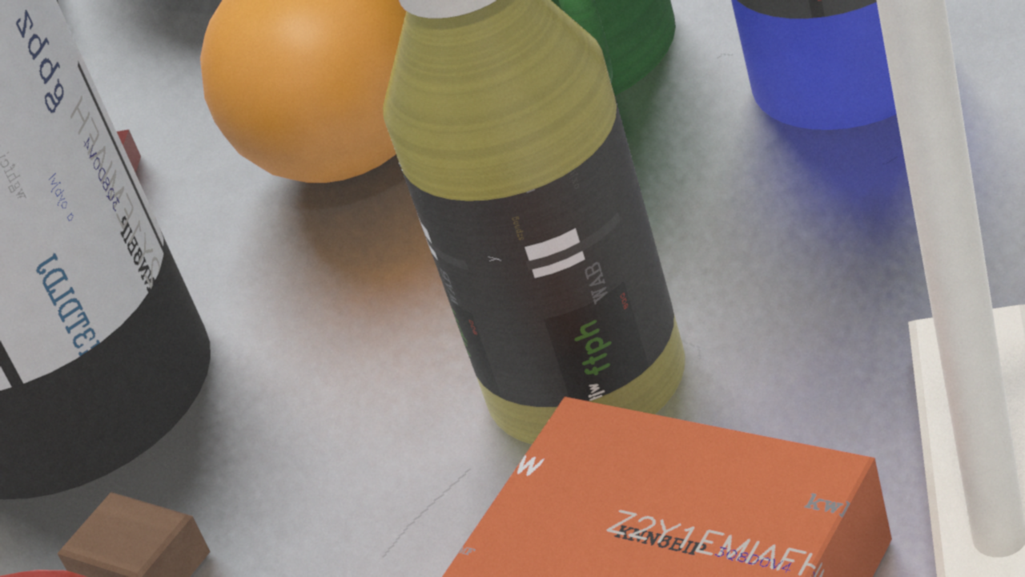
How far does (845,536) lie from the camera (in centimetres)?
48.8

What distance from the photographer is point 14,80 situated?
0.54 metres

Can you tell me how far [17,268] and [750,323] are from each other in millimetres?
195

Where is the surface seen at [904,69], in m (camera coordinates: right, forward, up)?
(0.073, 0.404, 0.041)

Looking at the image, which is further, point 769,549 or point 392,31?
point 392,31

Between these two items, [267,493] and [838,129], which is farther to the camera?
[838,129]

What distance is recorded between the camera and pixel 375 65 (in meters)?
0.65

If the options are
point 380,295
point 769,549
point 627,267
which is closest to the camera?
point 769,549

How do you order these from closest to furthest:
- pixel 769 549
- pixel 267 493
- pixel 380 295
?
pixel 769 549 < pixel 267 493 < pixel 380 295

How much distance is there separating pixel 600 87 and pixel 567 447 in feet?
0.29

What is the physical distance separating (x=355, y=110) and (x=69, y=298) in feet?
0.38

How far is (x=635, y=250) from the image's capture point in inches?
21.37

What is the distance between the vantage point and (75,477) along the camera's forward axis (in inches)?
23.76

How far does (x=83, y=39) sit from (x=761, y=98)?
10.97 inches

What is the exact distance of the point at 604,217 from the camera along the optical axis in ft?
1.74

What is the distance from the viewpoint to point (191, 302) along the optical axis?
0.63m

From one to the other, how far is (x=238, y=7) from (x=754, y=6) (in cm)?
15.6

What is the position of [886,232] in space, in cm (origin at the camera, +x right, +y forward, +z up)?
(10.4, 60.1, 1.6)

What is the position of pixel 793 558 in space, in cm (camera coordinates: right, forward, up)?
(6.2, 47.8, -6.0)

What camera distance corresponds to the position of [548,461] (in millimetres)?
522

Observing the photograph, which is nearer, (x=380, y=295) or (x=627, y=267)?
(x=627, y=267)

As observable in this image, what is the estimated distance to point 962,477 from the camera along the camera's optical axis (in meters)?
0.48

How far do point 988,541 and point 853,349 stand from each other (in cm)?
9.5
